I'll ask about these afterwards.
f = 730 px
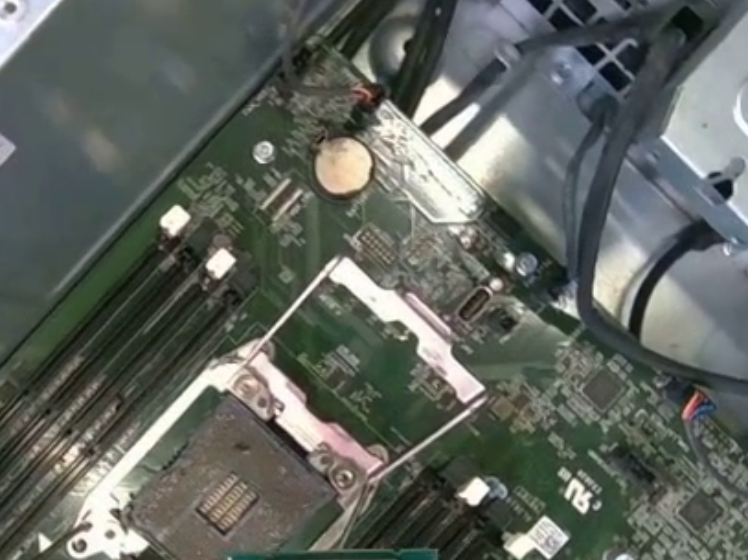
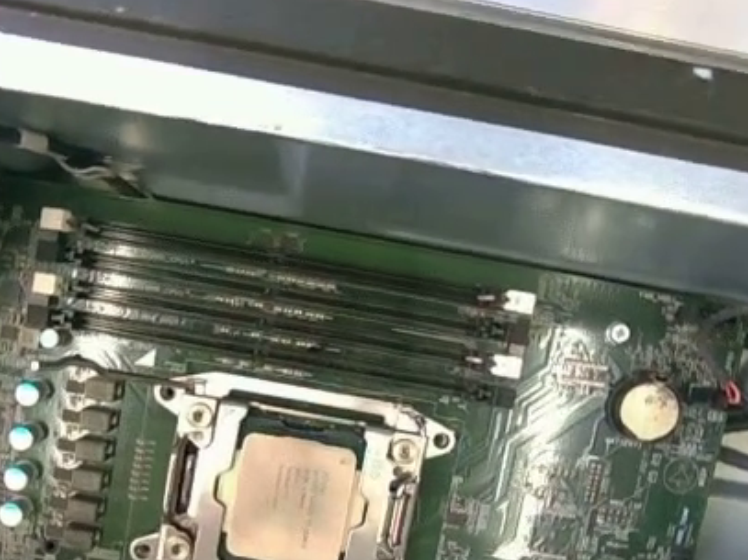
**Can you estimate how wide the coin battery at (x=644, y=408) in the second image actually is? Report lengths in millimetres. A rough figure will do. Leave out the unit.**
25

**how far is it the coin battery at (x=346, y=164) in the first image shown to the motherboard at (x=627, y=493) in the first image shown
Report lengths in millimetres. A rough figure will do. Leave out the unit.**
156

